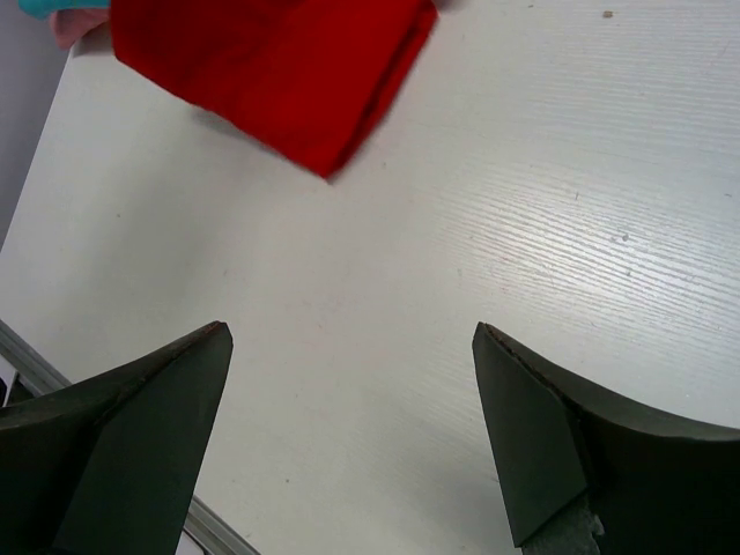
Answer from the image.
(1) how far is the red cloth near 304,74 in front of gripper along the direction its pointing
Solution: Roughly 0.31 metres.
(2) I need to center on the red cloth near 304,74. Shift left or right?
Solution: Left.
